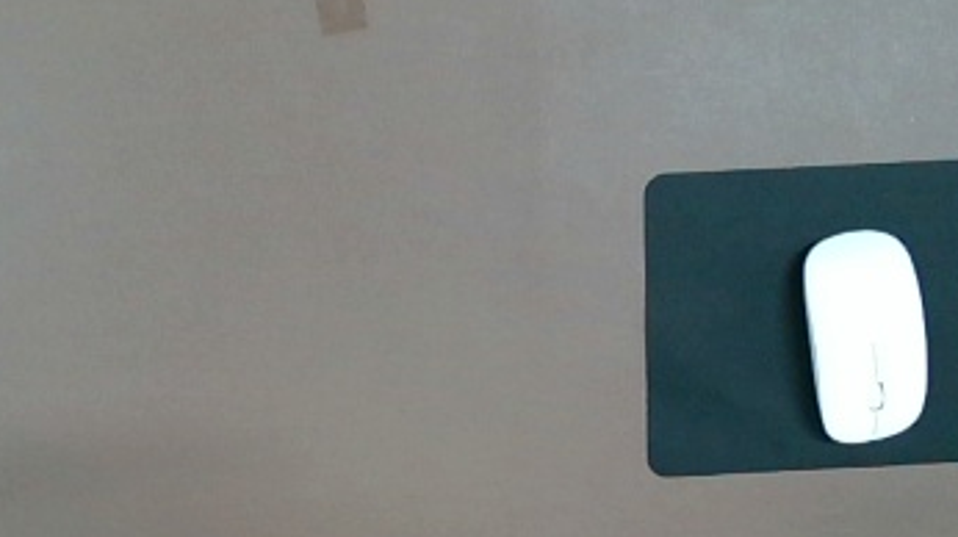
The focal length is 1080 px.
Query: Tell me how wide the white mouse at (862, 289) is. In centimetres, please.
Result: 5.8 cm
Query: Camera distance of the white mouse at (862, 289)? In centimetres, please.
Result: 55.1 cm
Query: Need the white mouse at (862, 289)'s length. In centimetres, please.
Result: 11.0 cm
